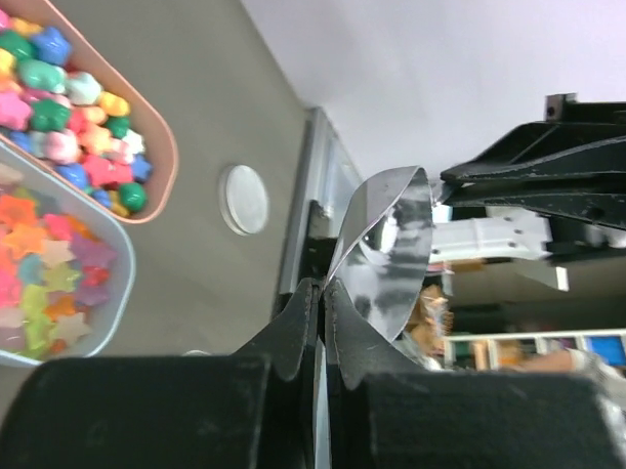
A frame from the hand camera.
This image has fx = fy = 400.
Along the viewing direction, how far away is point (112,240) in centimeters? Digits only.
28.2
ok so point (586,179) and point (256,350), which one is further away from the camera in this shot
point (586,179)
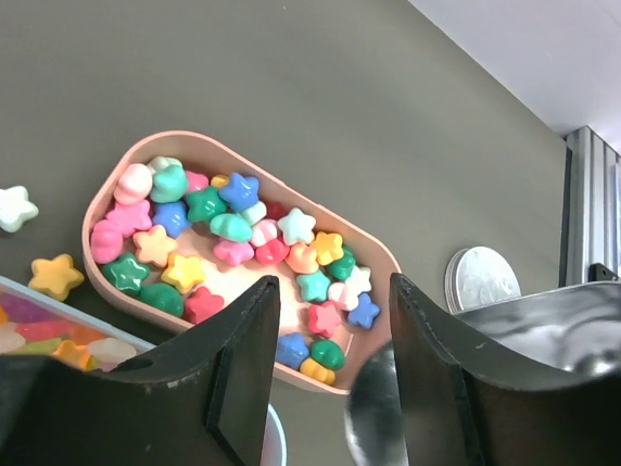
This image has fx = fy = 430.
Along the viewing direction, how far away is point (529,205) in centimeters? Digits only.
45.6
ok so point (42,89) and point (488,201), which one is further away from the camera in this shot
point (488,201)
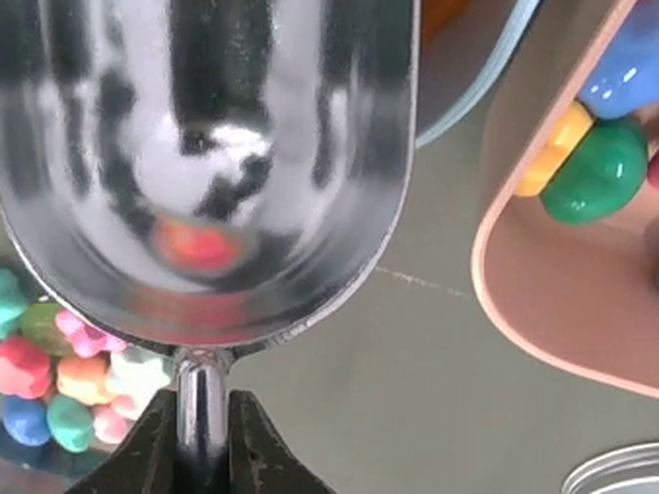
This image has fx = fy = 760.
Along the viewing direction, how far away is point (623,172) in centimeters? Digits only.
15.7
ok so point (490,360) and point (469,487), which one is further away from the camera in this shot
point (469,487)
